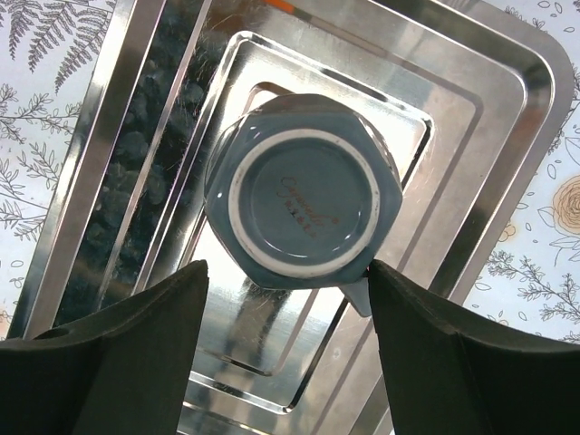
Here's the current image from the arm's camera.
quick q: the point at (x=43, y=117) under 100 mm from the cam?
Nope.
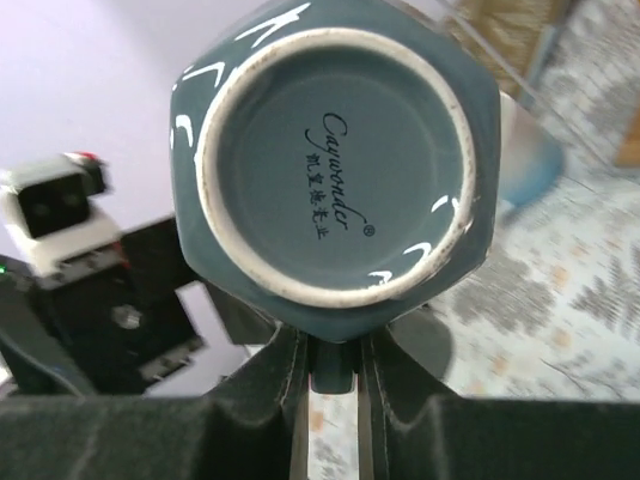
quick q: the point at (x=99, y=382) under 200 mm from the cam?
Nope.
